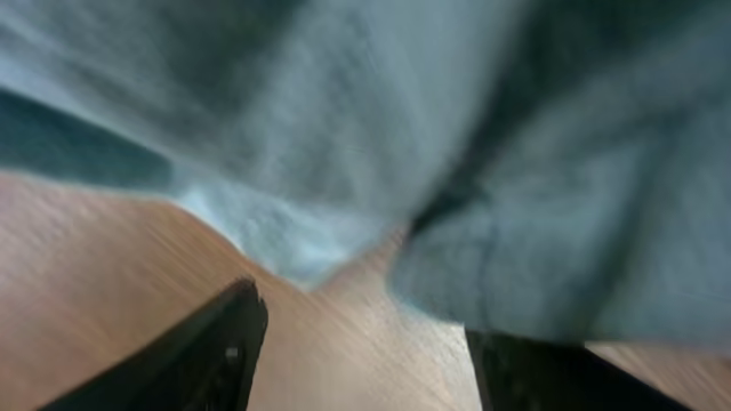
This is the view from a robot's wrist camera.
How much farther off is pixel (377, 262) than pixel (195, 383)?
26mm

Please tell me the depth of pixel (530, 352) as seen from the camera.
71mm

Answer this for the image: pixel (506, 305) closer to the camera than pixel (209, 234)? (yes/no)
yes

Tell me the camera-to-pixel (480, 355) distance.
98mm

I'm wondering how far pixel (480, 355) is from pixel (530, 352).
29mm

